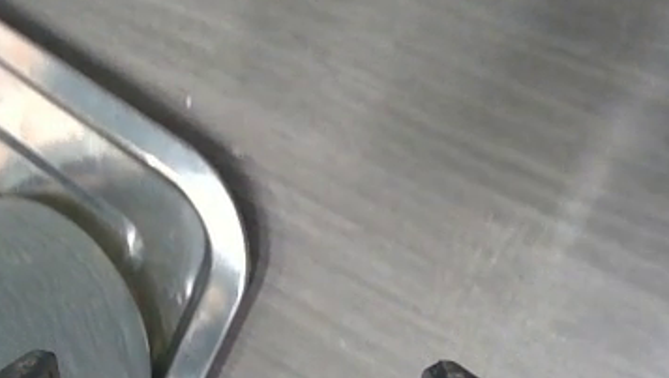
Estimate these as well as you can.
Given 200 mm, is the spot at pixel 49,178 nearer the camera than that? No
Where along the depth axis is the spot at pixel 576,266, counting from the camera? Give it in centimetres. 20.5 cm
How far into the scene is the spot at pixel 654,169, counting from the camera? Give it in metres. 0.193 m
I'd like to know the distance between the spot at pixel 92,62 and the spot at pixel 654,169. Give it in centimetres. 16.5 cm
